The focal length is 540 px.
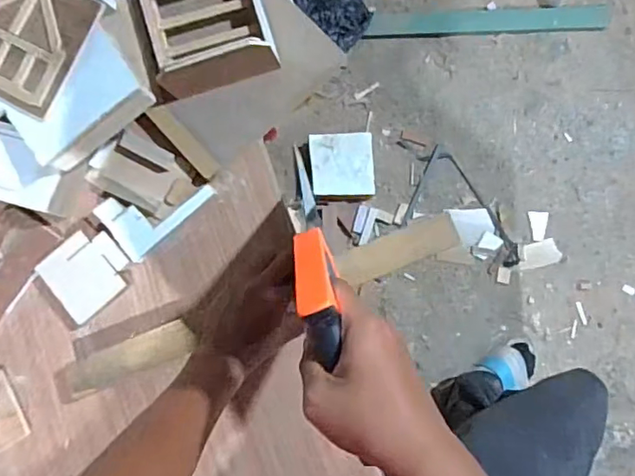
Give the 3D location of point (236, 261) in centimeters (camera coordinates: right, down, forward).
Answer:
(-8.6, 2.3, 61.4)

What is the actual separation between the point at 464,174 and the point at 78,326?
993 mm

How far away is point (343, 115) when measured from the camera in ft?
4.55

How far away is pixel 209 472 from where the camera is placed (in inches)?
23.67

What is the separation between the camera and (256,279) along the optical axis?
0.55m

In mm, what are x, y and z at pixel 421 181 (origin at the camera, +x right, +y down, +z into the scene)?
(270, -148, 1353)

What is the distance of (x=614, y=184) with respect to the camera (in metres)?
1.29

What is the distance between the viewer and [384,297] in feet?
4.40

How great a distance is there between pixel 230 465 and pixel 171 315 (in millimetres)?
167

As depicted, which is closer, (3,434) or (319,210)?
(3,434)

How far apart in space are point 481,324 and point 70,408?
3.089ft

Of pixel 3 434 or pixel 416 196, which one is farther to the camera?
pixel 416 196

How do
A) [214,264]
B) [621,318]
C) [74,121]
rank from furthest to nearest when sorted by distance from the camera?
[621,318] > [214,264] > [74,121]

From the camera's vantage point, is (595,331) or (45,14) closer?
(45,14)

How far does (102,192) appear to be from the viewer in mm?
646

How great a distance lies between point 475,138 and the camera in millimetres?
1350

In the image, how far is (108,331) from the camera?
0.64 meters

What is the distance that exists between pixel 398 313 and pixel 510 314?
10.89 inches

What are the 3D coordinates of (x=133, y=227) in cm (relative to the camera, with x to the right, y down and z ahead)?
(-19.3, -1.5, 61.4)

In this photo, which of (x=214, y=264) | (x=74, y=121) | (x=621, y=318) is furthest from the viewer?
(x=621, y=318)

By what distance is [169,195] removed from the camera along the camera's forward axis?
0.63 metres

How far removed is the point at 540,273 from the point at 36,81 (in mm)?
1125

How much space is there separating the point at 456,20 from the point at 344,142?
1.573 feet
